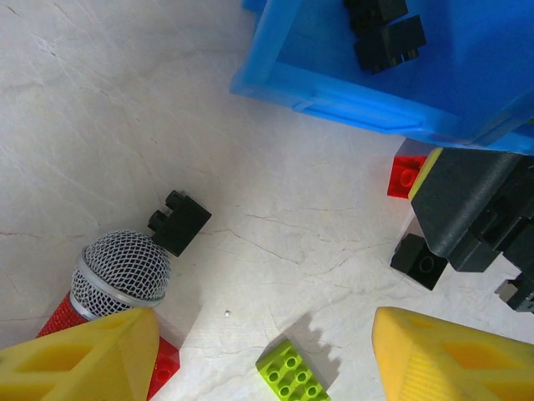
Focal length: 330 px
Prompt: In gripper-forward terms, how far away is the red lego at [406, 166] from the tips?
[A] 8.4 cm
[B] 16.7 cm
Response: B

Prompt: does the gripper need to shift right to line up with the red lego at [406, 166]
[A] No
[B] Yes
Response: B

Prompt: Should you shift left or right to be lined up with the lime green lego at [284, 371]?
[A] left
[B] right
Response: B

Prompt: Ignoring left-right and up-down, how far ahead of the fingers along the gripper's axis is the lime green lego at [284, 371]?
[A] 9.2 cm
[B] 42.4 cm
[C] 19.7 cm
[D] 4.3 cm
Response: A

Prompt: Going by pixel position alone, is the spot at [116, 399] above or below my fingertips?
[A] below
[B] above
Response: A

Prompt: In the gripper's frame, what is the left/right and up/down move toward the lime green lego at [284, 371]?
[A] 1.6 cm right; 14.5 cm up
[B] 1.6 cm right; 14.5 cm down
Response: B

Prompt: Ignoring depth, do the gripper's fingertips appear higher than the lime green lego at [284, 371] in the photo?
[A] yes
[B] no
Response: A

